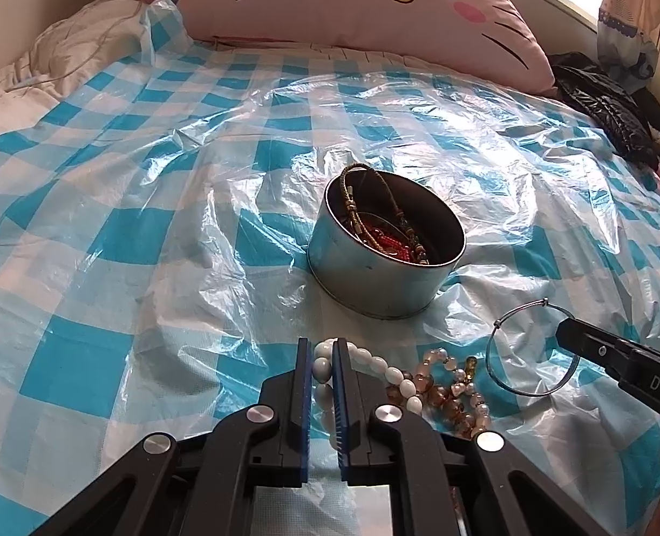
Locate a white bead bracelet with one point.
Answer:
(394, 376)

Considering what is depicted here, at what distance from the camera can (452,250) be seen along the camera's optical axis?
21.5 cm

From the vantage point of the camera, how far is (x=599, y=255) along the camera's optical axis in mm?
248

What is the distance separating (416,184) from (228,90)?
0.401 m

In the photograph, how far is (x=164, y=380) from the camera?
0.139 m

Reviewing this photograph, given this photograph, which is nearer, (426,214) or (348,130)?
(426,214)

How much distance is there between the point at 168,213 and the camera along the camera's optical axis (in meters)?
0.231

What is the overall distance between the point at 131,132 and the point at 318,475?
0.390 m

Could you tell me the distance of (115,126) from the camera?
32.0 centimetres

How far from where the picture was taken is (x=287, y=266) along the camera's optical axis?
0.695ft

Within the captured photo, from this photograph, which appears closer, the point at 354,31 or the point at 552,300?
the point at 552,300

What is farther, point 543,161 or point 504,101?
point 504,101

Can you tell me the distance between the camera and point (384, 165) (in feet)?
1.062

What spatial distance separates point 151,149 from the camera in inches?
10.81

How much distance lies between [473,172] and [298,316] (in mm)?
275

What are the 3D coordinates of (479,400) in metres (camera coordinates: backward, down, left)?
(-0.160, 0.073, -0.083)

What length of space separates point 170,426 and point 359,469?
92 mm

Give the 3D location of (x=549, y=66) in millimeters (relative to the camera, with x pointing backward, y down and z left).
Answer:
(-716, -614, -686)
